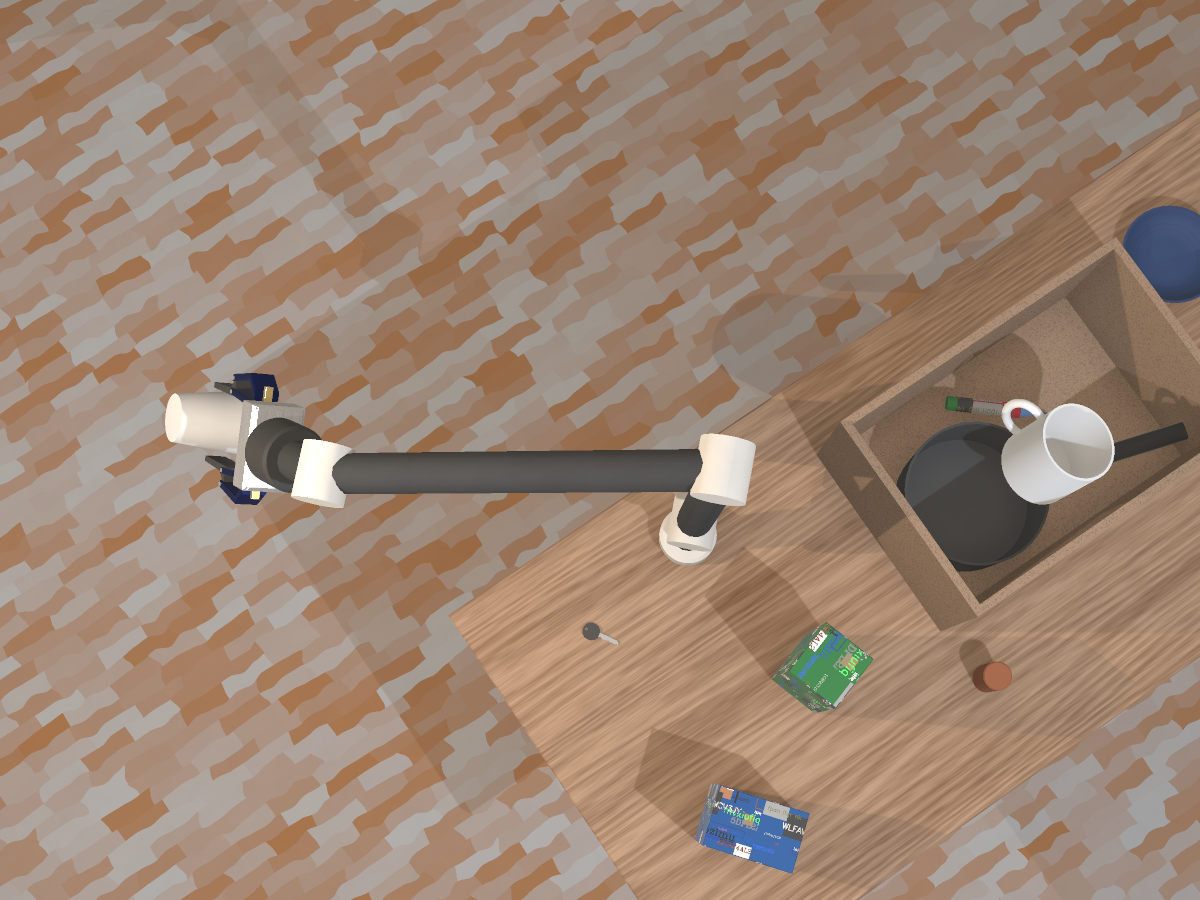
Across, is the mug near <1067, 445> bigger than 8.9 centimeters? Yes.
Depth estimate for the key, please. The range from the camera to the key is 221 centimeters.
